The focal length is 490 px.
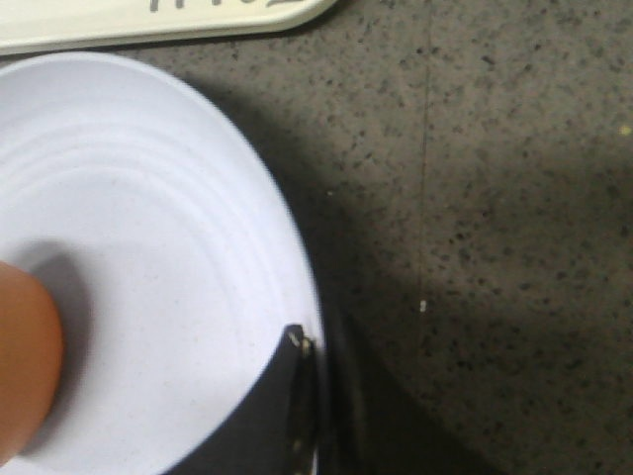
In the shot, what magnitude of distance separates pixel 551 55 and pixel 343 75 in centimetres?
6.6

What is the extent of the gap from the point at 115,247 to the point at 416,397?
0.372 feet

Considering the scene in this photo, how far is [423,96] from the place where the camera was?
0.529 feet

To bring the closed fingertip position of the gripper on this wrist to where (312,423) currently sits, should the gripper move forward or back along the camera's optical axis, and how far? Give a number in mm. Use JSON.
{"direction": "back", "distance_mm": 43}

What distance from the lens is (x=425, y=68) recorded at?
6.43 inches

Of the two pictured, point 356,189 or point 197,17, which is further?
point 197,17

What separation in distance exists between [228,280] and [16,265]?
9.2 cm

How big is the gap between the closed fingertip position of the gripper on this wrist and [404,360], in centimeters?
3.8

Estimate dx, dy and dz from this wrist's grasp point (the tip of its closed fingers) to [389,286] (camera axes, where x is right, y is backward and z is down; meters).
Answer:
(0.021, -0.035, -0.013)

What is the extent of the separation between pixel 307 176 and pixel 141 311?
2.85 inches

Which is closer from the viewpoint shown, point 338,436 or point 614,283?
point 338,436

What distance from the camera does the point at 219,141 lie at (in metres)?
0.147

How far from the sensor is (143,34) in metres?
0.190

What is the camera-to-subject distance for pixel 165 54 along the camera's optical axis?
0.650 ft

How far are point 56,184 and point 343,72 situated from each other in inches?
4.55

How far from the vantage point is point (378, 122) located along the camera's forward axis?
0.538ft

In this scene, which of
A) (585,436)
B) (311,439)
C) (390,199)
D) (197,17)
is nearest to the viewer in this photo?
(311,439)

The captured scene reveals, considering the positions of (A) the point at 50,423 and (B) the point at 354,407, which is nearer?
(B) the point at 354,407

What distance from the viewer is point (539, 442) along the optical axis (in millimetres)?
130

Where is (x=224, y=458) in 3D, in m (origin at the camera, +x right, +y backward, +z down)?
(-0.012, -0.065, 0.031)

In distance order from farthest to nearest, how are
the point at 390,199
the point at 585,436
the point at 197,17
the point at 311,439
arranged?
the point at 197,17 > the point at 390,199 > the point at 585,436 > the point at 311,439

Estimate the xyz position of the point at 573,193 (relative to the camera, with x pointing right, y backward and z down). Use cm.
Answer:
(7.4, -14.1, -0.9)

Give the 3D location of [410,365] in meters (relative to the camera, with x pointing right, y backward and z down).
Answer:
(0.029, -0.144, 0.041)

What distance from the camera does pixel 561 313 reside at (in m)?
0.135

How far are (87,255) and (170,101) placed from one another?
66 millimetres

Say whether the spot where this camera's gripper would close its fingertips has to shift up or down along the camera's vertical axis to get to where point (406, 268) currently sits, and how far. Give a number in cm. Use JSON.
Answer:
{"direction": "up", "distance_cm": 1.9}

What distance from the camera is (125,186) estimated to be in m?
0.176
